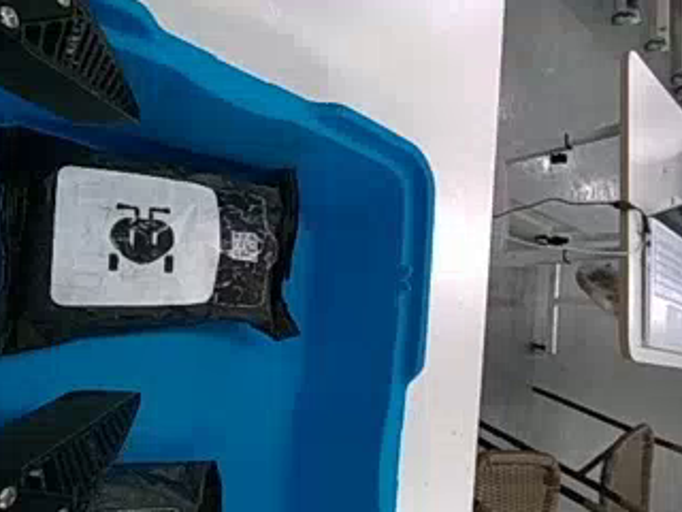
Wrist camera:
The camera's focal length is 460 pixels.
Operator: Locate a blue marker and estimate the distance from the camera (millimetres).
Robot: There isn't a blue marker in this view.
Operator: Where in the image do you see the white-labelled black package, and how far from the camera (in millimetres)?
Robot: (x=133, y=242), 188 millimetres
